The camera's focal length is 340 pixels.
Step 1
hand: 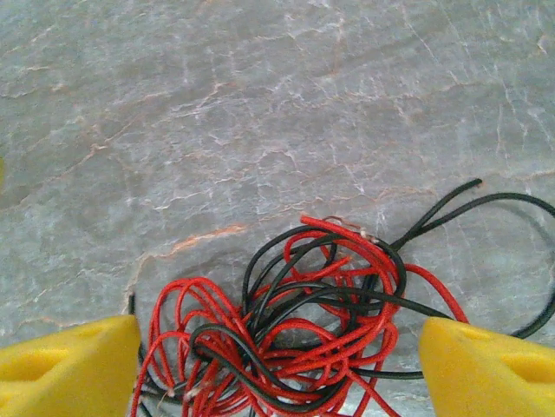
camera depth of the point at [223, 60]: 228mm
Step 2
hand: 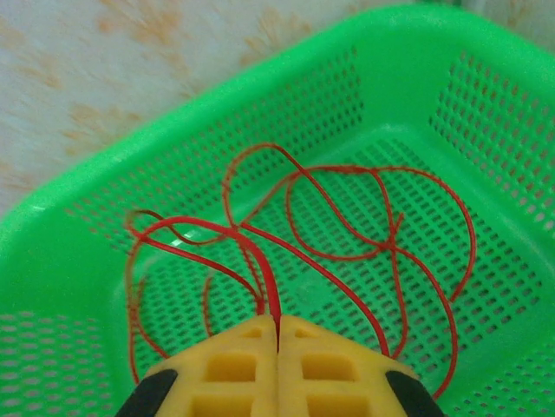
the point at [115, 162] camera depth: 228mm
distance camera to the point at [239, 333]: 79mm
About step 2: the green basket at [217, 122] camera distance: 242mm
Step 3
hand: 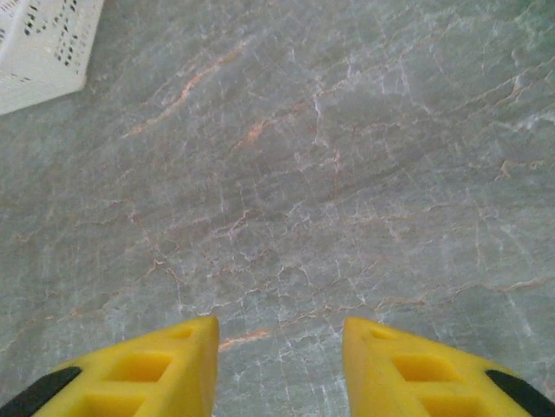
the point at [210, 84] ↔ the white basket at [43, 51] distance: 223mm
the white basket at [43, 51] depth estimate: 397mm
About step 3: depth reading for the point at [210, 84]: 346mm
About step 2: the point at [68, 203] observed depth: 229mm
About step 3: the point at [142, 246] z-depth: 332mm
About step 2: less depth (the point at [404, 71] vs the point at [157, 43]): the point at [157, 43]
